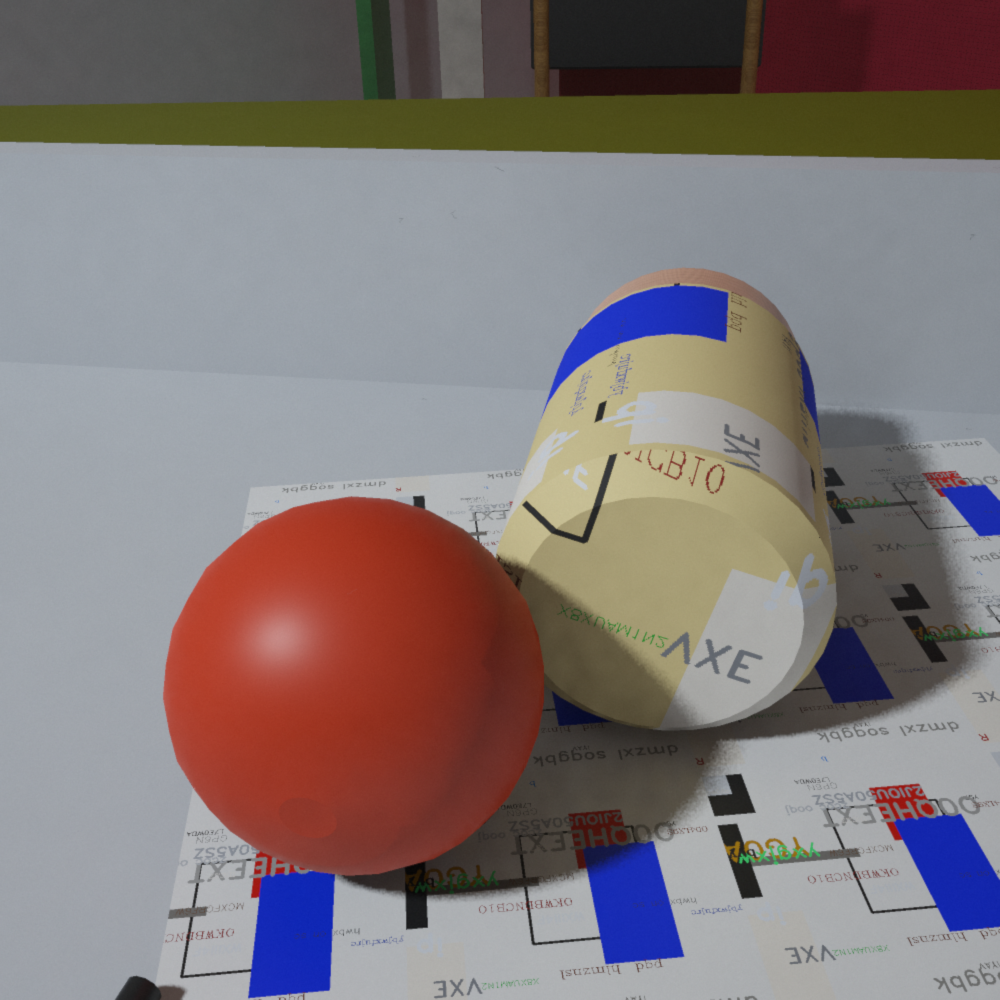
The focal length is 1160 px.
The estimated width of the jar near [676, 509] is 6.2 cm.
The distance between the camera and the jar near [676, 509] comes out to 20.0 cm.
